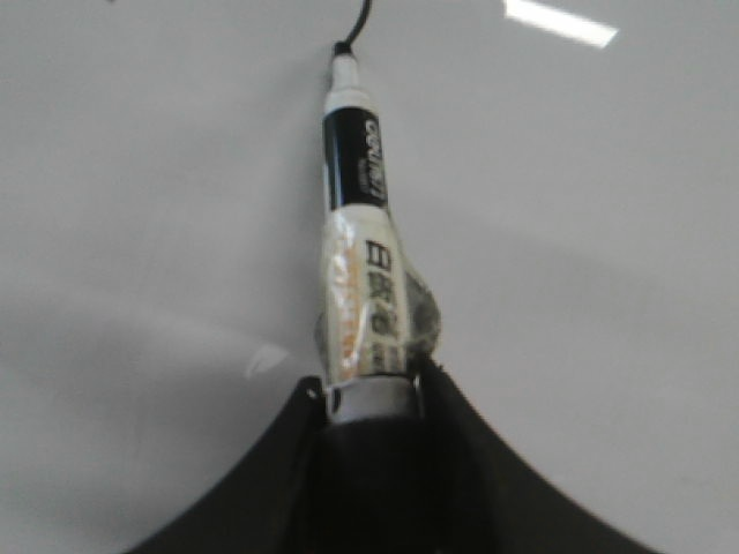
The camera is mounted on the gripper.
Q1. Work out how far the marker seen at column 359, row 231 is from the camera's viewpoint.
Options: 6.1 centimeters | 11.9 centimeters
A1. 11.9 centimeters

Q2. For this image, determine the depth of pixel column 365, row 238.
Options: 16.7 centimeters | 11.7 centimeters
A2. 11.7 centimeters

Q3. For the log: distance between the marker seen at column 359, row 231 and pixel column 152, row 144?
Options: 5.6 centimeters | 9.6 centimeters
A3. 9.6 centimeters

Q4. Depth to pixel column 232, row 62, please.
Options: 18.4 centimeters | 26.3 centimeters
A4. 18.4 centimeters

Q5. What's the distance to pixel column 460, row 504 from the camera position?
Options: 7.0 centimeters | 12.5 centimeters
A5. 7.0 centimeters

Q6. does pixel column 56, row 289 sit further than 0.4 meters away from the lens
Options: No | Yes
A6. No

